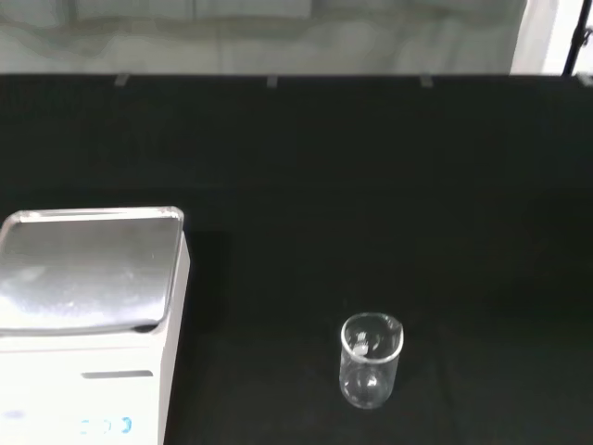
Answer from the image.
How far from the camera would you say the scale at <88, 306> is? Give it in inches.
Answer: 20.0 in
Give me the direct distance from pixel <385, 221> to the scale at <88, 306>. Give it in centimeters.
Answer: 36.7 cm
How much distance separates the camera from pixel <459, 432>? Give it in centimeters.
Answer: 50.2 cm
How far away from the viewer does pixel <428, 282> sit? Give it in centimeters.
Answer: 63.4 cm
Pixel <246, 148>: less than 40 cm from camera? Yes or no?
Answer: no
